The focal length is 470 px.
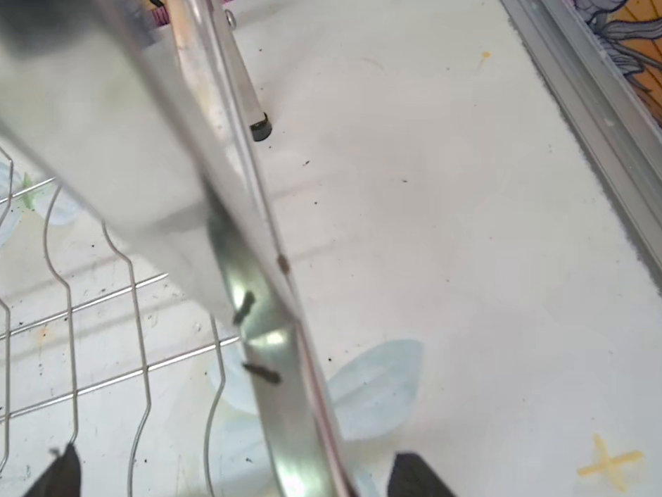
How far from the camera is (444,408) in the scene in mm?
229

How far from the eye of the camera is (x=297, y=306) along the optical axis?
0.089m

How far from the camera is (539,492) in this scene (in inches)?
8.49

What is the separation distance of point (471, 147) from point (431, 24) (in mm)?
89

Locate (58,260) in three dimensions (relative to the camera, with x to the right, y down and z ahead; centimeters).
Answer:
(-17.5, 0.8, 27.7)

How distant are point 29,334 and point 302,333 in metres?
0.248

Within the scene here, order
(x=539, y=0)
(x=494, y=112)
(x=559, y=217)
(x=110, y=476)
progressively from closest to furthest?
(x=110, y=476) → (x=559, y=217) → (x=494, y=112) → (x=539, y=0)

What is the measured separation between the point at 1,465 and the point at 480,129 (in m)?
0.313

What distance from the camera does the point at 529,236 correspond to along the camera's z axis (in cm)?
25.3

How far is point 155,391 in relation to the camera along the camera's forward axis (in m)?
0.241

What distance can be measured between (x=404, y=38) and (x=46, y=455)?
1.017 ft

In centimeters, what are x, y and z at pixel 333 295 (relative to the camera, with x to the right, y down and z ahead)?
(-0.1, 2.2, 25.1)

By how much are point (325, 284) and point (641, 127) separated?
0.209 m

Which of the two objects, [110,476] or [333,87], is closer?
[110,476]

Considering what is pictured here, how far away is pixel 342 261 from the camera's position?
0.258 metres

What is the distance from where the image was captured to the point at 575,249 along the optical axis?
250 mm

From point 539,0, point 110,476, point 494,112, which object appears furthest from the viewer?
point 539,0

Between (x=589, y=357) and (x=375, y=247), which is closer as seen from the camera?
(x=589, y=357)

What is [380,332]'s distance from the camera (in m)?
0.243

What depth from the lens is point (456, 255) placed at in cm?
25.4

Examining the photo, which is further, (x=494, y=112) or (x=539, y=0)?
(x=539, y=0)

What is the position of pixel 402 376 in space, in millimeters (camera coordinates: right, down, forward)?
(30, 55, 235)

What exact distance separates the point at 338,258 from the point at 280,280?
0.176 metres
